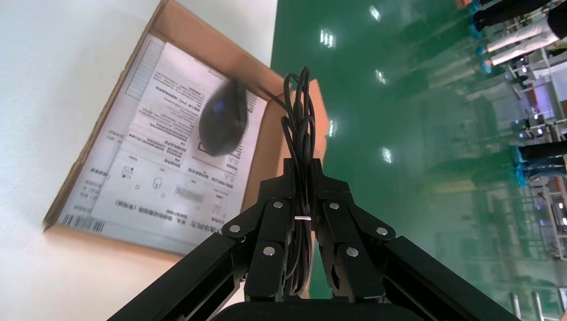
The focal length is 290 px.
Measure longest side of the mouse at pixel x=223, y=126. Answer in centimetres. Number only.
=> 8.4
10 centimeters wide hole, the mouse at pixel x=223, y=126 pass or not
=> Yes.
